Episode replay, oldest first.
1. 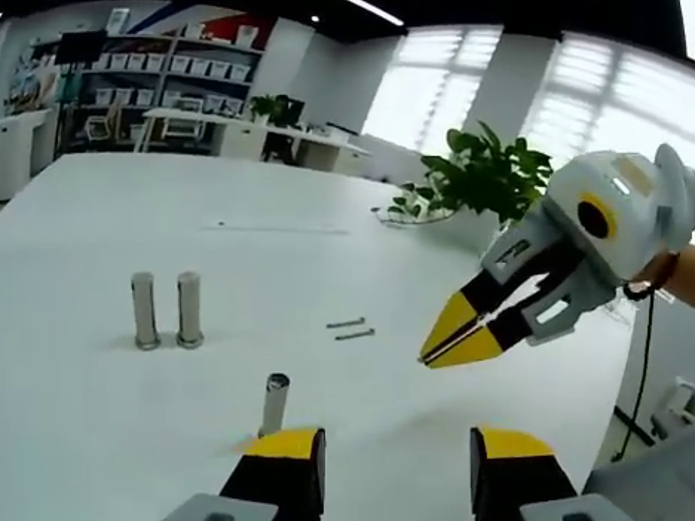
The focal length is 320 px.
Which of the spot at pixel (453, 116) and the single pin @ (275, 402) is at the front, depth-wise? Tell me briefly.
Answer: The single pin @ (275, 402), by the look of it.
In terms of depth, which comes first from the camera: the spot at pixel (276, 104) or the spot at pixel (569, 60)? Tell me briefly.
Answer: The spot at pixel (569, 60).
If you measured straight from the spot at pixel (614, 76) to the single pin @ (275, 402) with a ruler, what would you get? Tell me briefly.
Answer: Around 3.03 meters.
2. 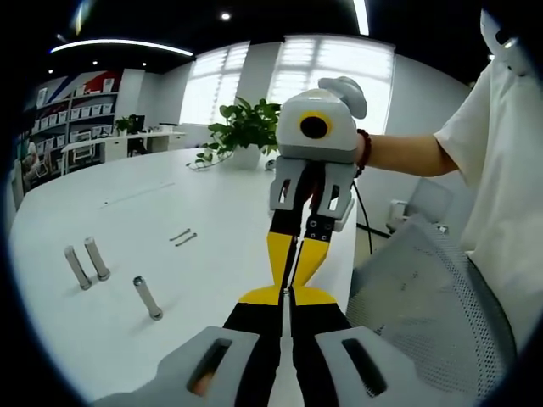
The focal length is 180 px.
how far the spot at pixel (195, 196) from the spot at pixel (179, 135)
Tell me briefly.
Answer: That's roughly 3.01 meters.
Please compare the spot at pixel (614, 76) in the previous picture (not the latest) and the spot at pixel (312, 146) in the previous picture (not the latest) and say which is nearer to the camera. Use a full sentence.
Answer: The spot at pixel (614, 76) in the previous picture (not the latest) is closer.
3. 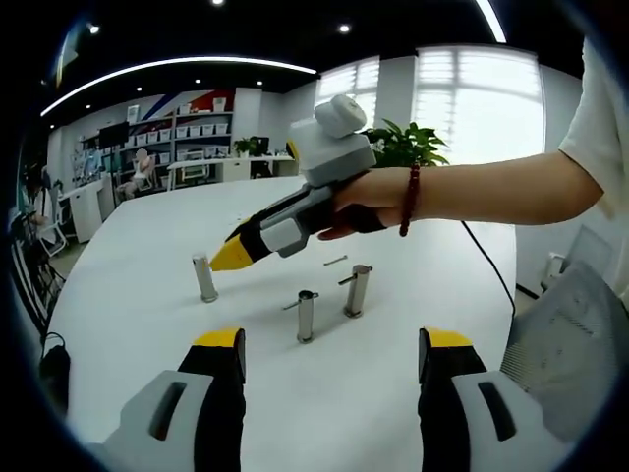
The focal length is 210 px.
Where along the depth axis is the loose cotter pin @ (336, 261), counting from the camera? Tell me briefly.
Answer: About 0.36 meters from the camera.
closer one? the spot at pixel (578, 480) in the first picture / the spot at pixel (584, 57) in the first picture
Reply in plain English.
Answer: The spot at pixel (578, 480) in the first picture, it seems.
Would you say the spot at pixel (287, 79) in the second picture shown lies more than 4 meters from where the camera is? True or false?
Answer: False
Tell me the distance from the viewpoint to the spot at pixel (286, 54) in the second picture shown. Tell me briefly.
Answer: Its depth is about 2.08 meters.
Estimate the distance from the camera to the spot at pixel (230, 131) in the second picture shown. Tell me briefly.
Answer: Its depth is about 0.74 meters.
